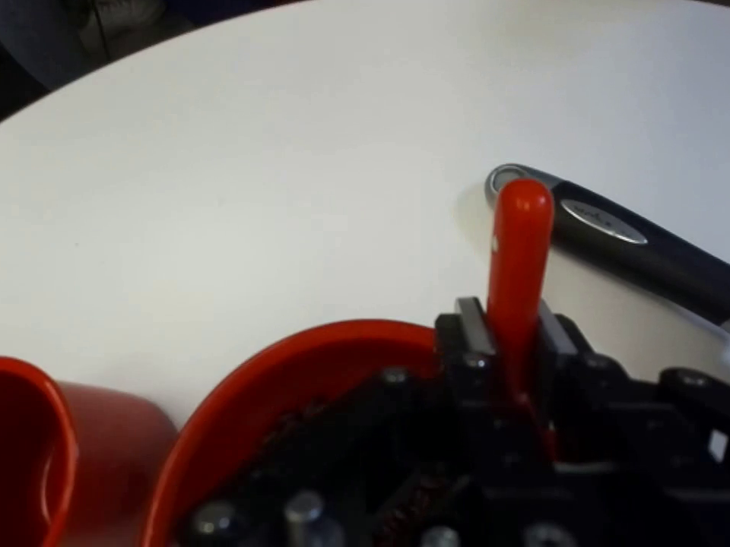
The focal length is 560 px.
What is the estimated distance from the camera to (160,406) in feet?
0.955

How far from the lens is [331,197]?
0.300 m

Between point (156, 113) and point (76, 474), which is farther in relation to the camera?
point (156, 113)

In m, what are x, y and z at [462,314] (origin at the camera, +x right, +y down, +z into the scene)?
(0.028, 0.012, 0.158)

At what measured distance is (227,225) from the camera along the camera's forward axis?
0.312 metres

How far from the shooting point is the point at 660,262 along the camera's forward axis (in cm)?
22.0

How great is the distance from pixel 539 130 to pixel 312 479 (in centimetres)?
23.7

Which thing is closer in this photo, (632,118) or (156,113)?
(632,118)

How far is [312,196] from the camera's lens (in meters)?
0.304

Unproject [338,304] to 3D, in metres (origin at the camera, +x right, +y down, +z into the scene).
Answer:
(-0.013, 0.015, 0.281)

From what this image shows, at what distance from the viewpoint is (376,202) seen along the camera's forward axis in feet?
0.957

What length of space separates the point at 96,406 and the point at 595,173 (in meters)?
0.245

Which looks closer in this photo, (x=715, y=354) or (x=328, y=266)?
(x=715, y=354)

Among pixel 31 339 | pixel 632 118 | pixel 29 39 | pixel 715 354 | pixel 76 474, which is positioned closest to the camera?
pixel 76 474

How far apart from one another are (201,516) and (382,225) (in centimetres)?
21.4

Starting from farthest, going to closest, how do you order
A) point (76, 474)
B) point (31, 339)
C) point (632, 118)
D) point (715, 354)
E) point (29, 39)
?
1. point (29, 39)
2. point (31, 339)
3. point (632, 118)
4. point (715, 354)
5. point (76, 474)

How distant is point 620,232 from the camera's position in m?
0.228

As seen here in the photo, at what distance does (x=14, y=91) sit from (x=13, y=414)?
155.4cm

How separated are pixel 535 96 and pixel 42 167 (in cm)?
30.2

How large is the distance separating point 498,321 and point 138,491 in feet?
0.550

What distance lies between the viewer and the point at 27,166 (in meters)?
0.366

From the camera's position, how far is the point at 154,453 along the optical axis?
0.818ft

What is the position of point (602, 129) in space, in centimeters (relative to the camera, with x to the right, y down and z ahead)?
(11.8, -7.1, 27.0)
